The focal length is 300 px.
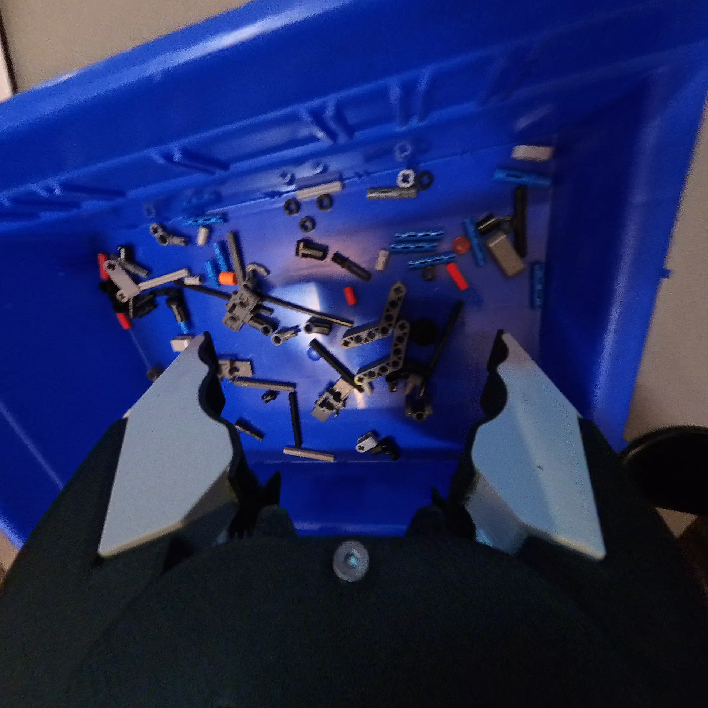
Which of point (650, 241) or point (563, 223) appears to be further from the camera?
point (563, 223)

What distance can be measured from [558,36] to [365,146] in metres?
0.06

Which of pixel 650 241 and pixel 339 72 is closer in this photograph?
pixel 339 72

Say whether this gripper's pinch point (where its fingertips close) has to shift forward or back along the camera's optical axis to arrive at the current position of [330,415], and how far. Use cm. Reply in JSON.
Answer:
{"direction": "forward", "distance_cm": 5.9}

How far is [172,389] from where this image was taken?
0.09 metres

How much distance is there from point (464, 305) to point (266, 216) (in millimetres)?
118

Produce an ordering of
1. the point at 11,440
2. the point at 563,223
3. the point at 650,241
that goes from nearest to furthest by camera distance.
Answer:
the point at 650,241, the point at 563,223, the point at 11,440

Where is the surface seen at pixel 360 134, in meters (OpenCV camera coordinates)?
(0.002, -0.072, 0.097)

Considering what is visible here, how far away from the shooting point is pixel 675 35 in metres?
0.07

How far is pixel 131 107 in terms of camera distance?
0.218ft

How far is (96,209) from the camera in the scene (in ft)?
0.42

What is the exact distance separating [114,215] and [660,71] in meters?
0.21

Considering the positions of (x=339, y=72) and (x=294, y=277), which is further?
(x=294, y=277)

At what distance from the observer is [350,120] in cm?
8.6

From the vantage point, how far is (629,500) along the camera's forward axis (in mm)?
62

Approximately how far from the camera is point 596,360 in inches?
4.65

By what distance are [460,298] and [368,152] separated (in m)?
0.09

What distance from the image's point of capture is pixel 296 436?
21.7cm

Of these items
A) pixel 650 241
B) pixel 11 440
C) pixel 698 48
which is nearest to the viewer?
pixel 698 48

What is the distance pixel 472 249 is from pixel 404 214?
0.04 meters

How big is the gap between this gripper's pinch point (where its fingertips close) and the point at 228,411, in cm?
13.5

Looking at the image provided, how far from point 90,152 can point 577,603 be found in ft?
0.49

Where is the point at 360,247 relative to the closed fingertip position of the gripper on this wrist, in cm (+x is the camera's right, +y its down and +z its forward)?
(0.3, -4.1, 0.7)

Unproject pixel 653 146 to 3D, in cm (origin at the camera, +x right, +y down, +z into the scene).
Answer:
(8.7, -6.1, 8.7)

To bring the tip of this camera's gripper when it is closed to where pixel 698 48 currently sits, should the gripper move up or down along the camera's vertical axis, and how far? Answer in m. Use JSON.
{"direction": "up", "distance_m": 0.062}

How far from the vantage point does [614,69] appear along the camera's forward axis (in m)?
0.08

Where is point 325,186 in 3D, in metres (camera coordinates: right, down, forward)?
(-0.014, -0.082, 0.145)
